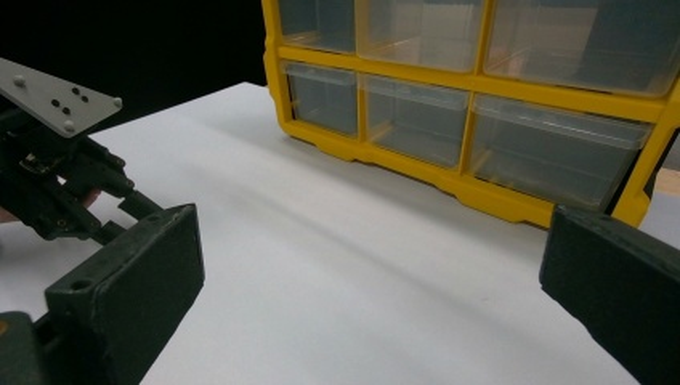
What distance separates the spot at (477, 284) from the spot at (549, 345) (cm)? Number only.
5.7
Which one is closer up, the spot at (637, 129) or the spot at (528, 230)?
spot at (637, 129)
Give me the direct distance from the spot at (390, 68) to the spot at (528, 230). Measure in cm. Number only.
19.0
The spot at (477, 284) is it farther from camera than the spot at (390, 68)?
no
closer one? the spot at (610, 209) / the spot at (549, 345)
spot at (549, 345)
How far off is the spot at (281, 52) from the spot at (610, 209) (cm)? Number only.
36.3
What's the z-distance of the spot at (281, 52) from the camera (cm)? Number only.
41.5
